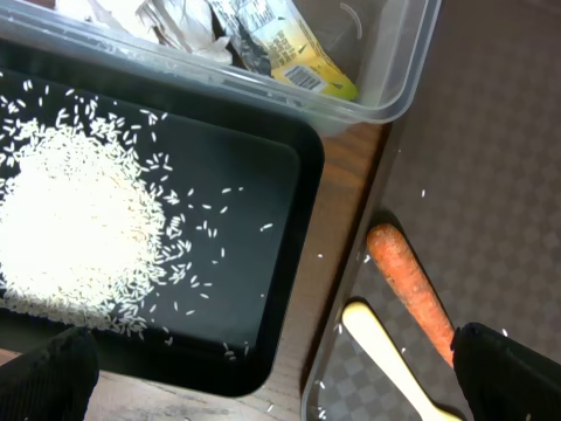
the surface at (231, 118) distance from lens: 27 centimetres
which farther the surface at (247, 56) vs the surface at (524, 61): the surface at (524, 61)
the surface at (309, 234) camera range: 29 centimetres
